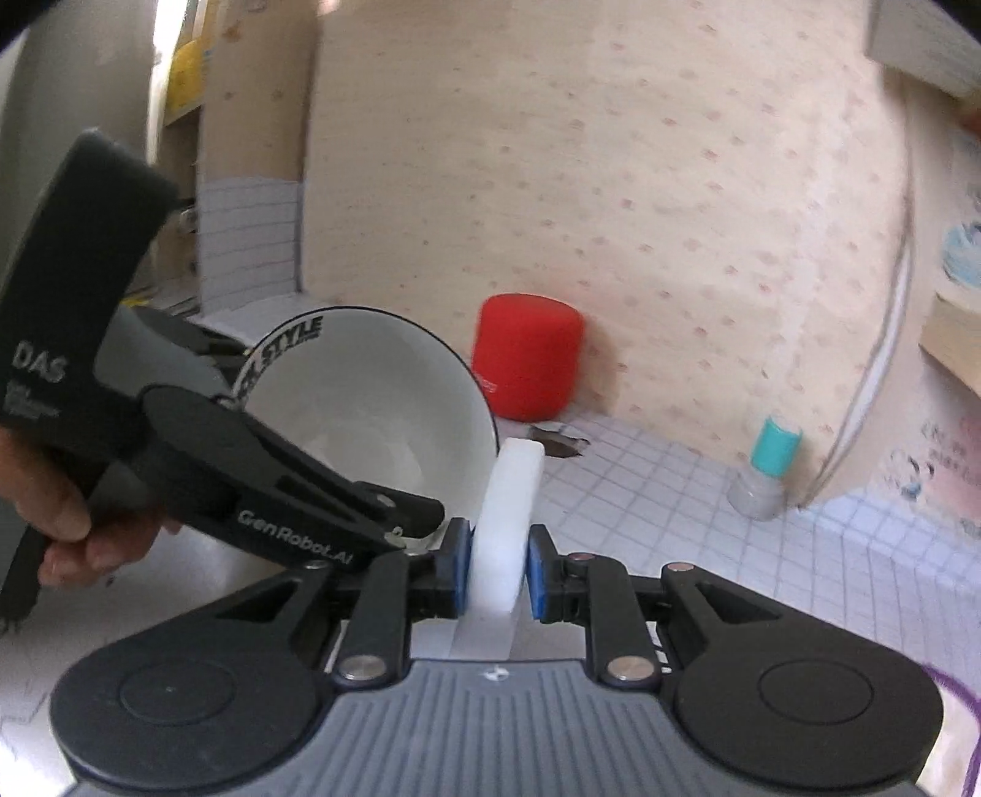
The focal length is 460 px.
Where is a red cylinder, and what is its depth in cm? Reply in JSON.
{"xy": [529, 338], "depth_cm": 30.2}
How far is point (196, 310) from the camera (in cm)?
44.7
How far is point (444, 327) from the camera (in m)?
0.430
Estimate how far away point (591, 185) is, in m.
0.293
